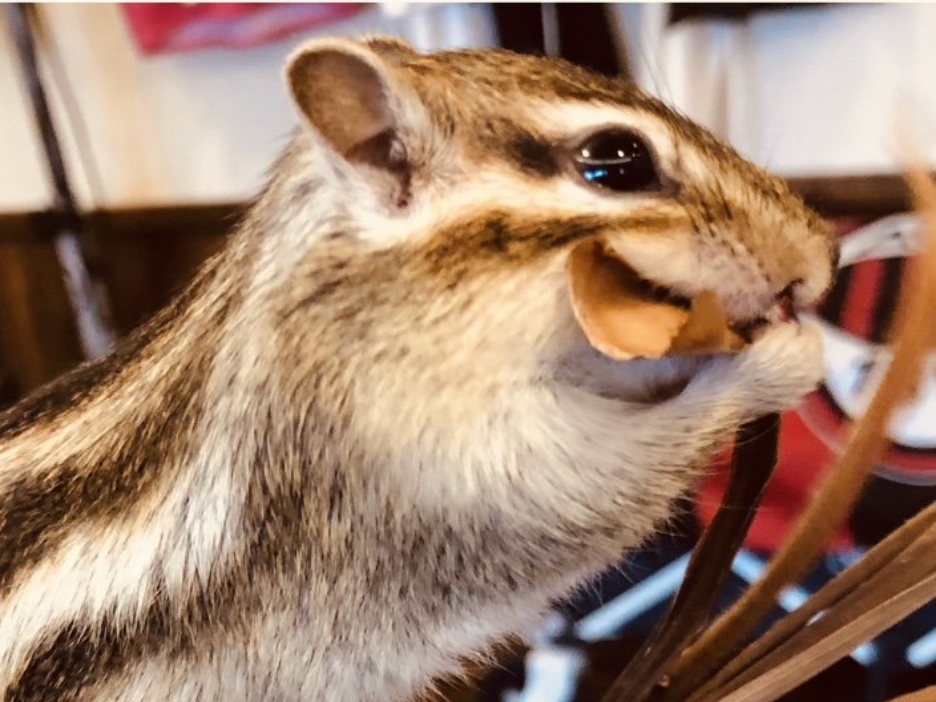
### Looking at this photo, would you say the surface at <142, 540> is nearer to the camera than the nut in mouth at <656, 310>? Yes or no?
no

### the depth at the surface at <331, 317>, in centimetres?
10.1 centimetres

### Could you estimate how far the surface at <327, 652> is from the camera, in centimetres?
10.9 centimetres

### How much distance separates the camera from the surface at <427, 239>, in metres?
0.099 metres

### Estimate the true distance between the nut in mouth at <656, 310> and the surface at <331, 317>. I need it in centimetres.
2.7 centimetres

